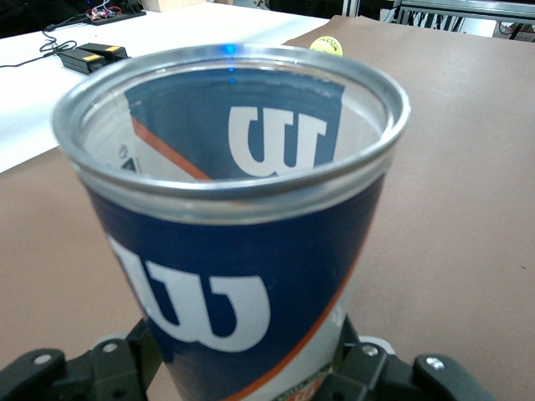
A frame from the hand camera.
Prompt: In the wrist-mounted camera's frame, is an up or a down shift needed to point at the blue-and-white ball can located at (242,251)?
Response: Up.

Prompt: What distance is the blue-and-white ball can located at (242,251) from the camera at in m?
Response: 0.076 meters.

